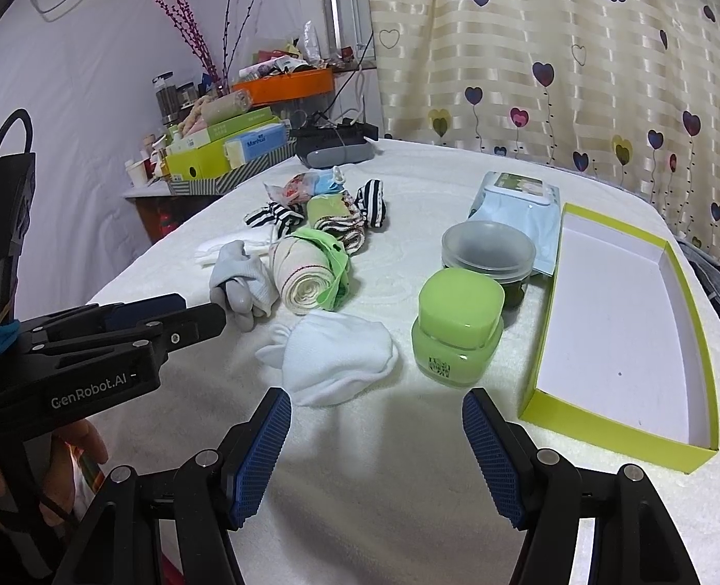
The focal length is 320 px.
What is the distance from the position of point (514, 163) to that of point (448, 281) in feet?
1.559

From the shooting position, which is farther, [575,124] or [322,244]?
[575,124]

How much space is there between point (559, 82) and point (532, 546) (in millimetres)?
823

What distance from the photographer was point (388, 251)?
319 millimetres

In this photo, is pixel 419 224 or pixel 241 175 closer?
pixel 419 224

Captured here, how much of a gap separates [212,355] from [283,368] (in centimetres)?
10.4

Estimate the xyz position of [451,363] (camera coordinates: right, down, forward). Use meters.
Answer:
(0.052, 0.040, 0.174)

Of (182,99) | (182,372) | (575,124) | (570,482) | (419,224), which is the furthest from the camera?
(182,99)

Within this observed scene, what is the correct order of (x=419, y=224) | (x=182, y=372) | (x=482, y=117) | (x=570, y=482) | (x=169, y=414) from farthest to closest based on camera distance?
1. (x=482, y=117)
2. (x=419, y=224)
3. (x=182, y=372)
4. (x=169, y=414)
5. (x=570, y=482)

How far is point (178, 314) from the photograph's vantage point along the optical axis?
0.467ft

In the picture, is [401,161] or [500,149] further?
[500,149]

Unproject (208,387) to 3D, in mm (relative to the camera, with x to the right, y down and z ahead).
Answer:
(-114, 69, 211)

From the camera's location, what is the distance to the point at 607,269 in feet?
0.857

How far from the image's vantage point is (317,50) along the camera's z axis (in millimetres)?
757

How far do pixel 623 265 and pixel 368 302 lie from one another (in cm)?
28.7

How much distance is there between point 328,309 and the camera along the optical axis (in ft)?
0.832

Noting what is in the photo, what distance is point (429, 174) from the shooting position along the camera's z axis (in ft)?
1.582

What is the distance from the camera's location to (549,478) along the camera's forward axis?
0.059 meters

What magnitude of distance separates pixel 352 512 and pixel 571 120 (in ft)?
2.621

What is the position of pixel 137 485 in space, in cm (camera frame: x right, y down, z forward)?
(-6.0, 4.9, 5.7)

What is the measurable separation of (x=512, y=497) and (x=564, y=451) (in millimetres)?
121

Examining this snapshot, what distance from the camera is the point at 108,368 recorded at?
0.272 feet

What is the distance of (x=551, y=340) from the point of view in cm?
20.6
